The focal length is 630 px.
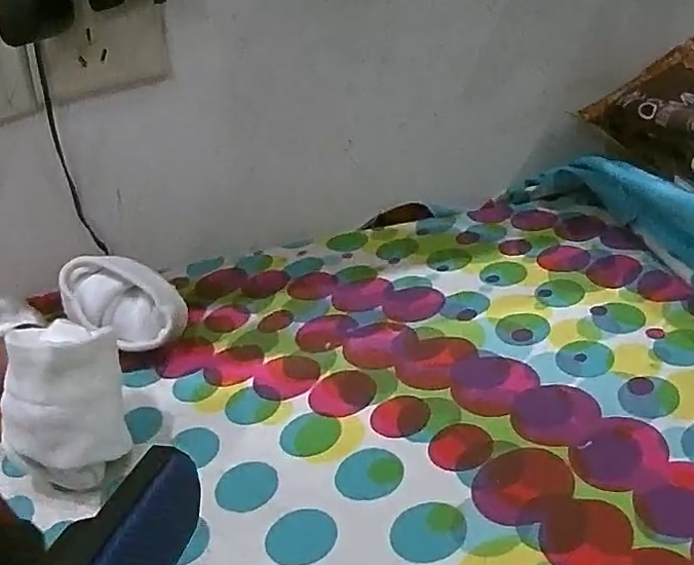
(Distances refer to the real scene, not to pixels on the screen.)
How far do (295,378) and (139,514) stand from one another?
178 millimetres

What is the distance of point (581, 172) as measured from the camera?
342 millimetres

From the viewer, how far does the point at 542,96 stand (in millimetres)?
356

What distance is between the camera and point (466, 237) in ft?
1.15

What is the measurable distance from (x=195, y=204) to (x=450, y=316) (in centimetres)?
17.6

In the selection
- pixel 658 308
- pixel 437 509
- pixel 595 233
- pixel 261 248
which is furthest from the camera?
pixel 261 248

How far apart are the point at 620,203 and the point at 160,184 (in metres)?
0.27

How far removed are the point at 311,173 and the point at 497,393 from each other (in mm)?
189

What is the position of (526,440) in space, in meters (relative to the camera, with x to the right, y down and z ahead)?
(0.062, 0.057, 0.214)

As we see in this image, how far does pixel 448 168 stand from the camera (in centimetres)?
37.5

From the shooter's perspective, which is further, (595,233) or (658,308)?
(595,233)

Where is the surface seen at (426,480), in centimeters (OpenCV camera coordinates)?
(2.6, 6.8, 20.8)

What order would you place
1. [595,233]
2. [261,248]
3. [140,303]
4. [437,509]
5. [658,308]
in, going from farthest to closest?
[261,248], [595,233], [140,303], [658,308], [437,509]

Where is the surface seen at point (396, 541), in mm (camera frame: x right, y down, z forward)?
(13, 82, 188)

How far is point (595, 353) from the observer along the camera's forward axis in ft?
0.80

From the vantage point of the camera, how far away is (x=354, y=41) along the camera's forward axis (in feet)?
1.10

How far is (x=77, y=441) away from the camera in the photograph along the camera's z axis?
0.21 meters

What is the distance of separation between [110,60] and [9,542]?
0.26 meters

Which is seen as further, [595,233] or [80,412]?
[595,233]

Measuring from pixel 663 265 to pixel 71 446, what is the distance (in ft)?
0.92

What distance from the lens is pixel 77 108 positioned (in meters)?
0.34

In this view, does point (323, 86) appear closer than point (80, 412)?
No

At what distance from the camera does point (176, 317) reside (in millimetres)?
295
